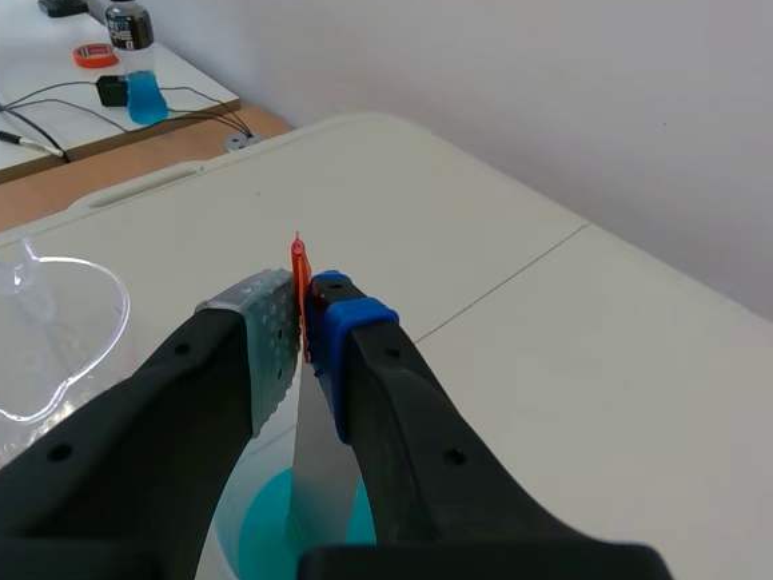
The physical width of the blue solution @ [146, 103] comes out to 0.063 metres.
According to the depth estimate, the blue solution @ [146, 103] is 0.926 metres from the camera.
